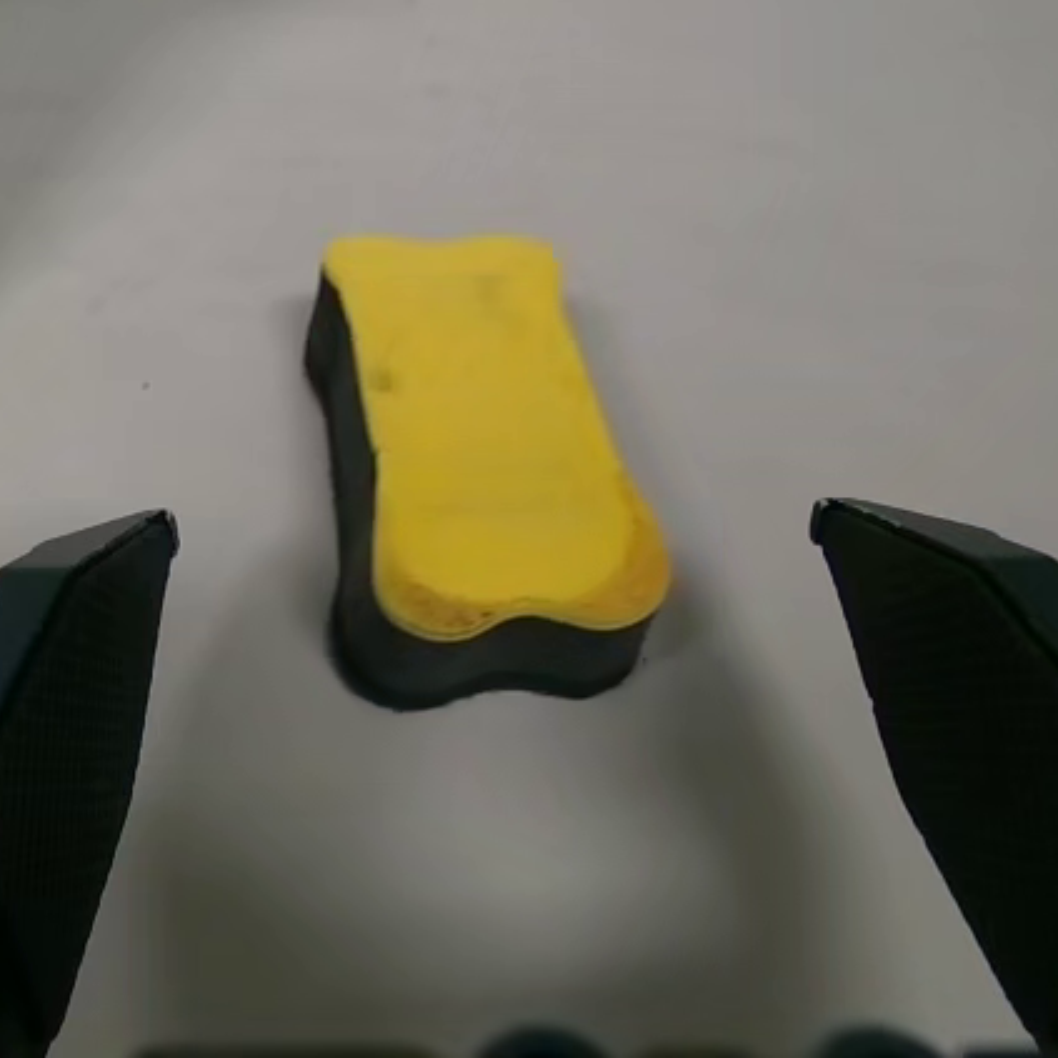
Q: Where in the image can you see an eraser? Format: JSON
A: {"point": [478, 446]}
